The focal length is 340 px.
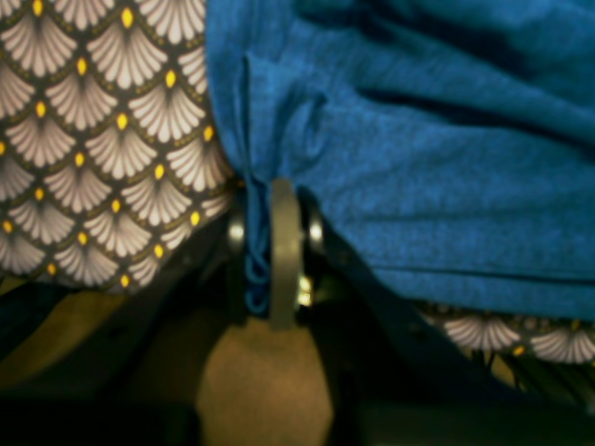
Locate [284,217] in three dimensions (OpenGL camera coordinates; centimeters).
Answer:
(-0.4, 0.2, -9.6)

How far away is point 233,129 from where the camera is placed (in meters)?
0.123

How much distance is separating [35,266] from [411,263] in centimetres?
18.5

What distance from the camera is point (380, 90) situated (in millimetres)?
133

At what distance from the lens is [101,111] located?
0.140 metres

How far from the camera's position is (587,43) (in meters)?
0.129

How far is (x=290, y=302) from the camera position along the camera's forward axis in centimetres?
9.8

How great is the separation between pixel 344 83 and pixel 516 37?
61 millimetres

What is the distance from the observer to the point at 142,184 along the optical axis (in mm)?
151

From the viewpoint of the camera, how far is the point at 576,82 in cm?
13.5

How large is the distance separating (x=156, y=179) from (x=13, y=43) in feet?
0.267

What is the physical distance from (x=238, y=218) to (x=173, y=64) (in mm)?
81

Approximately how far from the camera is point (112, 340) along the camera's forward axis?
0.188 feet

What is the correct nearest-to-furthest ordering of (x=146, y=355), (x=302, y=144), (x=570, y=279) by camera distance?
(x=146, y=355) → (x=302, y=144) → (x=570, y=279)

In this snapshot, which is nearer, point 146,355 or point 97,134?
point 146,355

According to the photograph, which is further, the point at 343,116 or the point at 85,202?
the point at 85,202

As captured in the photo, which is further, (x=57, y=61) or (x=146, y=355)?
(x=57, y=61)

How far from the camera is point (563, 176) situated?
0.143m

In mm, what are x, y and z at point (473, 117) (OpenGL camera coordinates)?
(68, 41, -137)

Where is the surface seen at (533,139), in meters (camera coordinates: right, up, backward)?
(0.092, 0.033, -0.140)

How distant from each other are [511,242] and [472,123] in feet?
0.169

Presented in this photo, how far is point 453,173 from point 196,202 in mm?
111

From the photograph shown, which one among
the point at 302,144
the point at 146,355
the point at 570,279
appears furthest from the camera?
the point at 570,279
